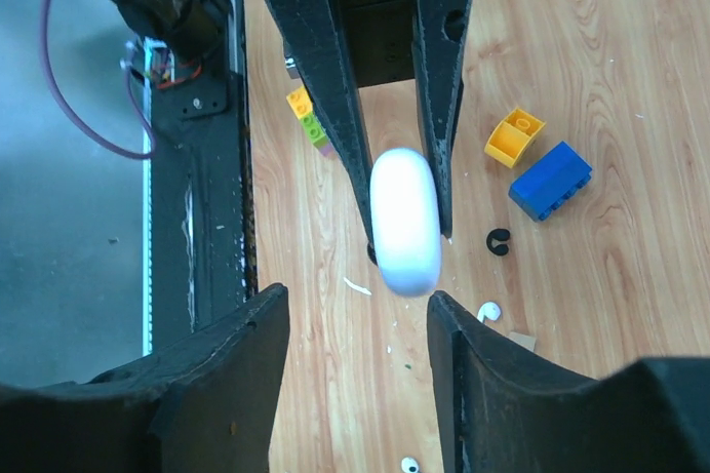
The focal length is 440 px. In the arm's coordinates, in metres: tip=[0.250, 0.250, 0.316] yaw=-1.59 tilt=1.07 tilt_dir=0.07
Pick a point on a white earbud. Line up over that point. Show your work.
White earbud: at (409, 467)
Spot straight below the gripper: (422, 317)
Offset right in the picture ≈ -0.014 m
Offset up in the picture ≈ -0.141 m
Picture right, in the arm's axes = (cos(yaw), sin(yaw)) = (cos(-1.59), sin(-1.59)) = (-0.019, -1.000)
Picture up, in the arm's axes = (-sin(yaw), cos(yaw)) = (1.000, -0.019)
Move = offset right * picture right + offset up * picture up = -0.014 * (-0.019, -1.000) + (-0.141) * (1.000, -0.019) = (-0.141, 0.017) m
Target = tip + move = (0.250, 0.250) + (-0.141, 0.017) = (0.109, 0.267) m
Distance to move = sqrt((-0.141)^2 + 0.017^2) = 0.142 m
Lined up to begin with (within 0.02 m)? 0.142 >= 0.02, so no
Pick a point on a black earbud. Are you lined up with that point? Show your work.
Black earbud: at (498, 236)
Spot straight below the gripper: (422, 317)
Offset right in the picture ≈ 0.077 m
Offset up in the picture ≈ 0.077 m
Picture right, in the arm's axes = (cos(yaw), sin(yaw)) = (cos(-1.59), sin(-1.59)) = (-0.019, -1.000)
Picture up, in the arm's axes = (-sin(yaw), cos(yaw)) = (1.000, -0.019)
Move = offset right * picture right + offset up * picture up = 0.077 * (-0.019, -1.000) + 0.077 * (1.000, -0.019) = (0.076, -0.078) m
Target = tip + move = (0.250, 0.250) + (0.076, -0.078) = (0.326, 0.172) m
Distance to move = sqrt(0.076^2 + (-0.078)^2) = 0.109 m
Lined up (within 0.02 m)? 0.109 >= 0.02, so no
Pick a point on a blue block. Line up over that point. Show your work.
Blue block: at (555, 179)
Spot straight below the gripper: (422, 317)
Offset right in the picture ≈ 0.128 m
Offset up in the picture ≈ 0.123 m
Picture right, in the arm's axes = (cos(yaw), sin(yaw)) = (cos(-1.59), sin(-1.59)) = (-0.019, -1.000)
Picture up, in the arm's axes = (-sin(yaw), cos(yaw)) = (1.000, -0.019)
Move = offset right * picture right + offset up * picture up = 0.128 * (-0.019, -1.000) + 0.123 * (1.000, -0.019) = (0.121, -0.130) m
Target = tip + move = (0.250, 0.250) + (0.121, -0.130) = (0.371, 0.120) m
Distance to move = sqrt(0.121^2 + (-0.130)^2) = 0.178 m
Lined up to begin with (within 0.02 m)? 0.178 >= 0.02, so no
